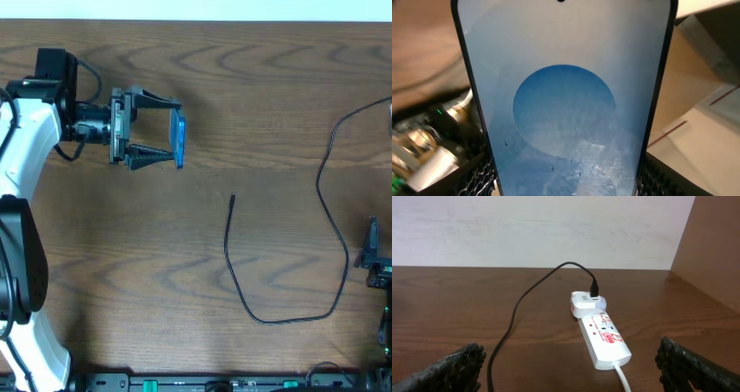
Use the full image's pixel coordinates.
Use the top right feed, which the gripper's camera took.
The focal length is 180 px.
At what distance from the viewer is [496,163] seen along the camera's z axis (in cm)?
8.9

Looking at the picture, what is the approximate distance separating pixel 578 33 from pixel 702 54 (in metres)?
1.027

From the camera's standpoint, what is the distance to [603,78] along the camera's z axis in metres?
0.073

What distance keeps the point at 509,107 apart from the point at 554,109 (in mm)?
20

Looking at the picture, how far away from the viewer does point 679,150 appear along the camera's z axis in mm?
2473

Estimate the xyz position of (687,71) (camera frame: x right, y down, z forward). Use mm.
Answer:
(577, -125, 841)

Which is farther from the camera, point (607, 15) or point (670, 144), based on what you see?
point (670, 144)

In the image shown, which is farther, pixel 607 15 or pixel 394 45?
pixel 394 45

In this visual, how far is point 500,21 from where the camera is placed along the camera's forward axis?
0.066 m

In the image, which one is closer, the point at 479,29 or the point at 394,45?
the point at 479,29

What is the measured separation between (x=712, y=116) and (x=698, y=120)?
6.55 inches

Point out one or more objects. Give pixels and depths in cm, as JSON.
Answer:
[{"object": "phone", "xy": [566, 103], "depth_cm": 7.7}]

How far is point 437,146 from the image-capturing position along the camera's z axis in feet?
1.474

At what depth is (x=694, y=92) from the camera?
860mm

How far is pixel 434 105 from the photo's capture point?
1.467 feet

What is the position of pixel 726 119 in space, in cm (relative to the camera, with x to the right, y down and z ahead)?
(211.3, 28.3, 232.5)

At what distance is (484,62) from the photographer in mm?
72

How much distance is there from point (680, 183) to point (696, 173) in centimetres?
265.5
